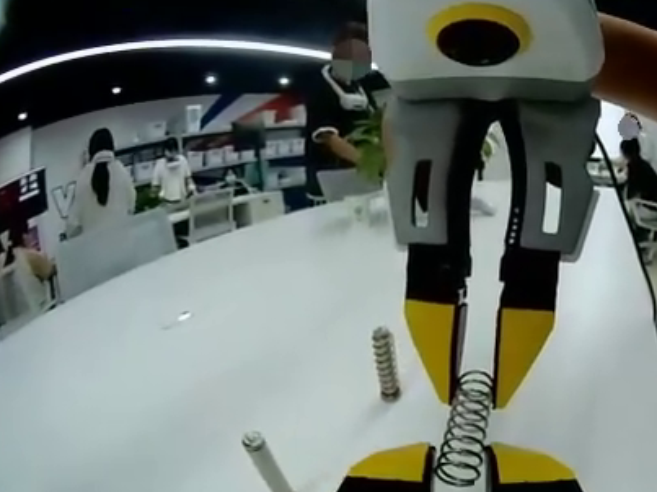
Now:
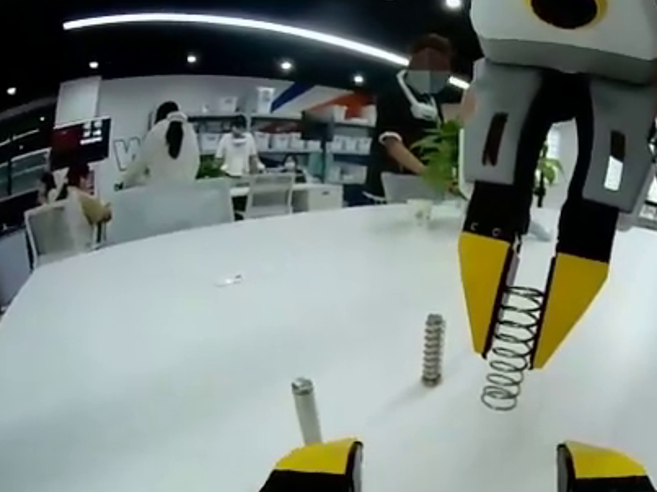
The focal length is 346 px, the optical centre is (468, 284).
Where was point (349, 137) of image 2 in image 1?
[282, 140]
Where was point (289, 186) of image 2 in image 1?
[228, 201]
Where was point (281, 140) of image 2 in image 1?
[214, 156]
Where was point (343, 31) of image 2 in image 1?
[263, 35]
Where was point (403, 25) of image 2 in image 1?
[323, 18]
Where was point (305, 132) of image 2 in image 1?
[238, 143]
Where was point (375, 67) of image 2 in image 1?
[300, 66]
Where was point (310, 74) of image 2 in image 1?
[236, 83]
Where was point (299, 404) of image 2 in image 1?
[255, 460]
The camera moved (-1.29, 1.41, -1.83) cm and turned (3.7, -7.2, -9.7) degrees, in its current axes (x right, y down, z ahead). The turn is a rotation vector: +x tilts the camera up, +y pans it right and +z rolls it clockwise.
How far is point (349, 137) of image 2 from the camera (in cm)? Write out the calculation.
In image 1: (282, 140)
Lens distortion: too large to triangulate
Depth by eye ≈ 431.5 cm
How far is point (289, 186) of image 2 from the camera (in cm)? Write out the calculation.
In image 1: (228, 201)
Lens distortion: too large to triangulate
Depth by eye ≈ 270.9 cm
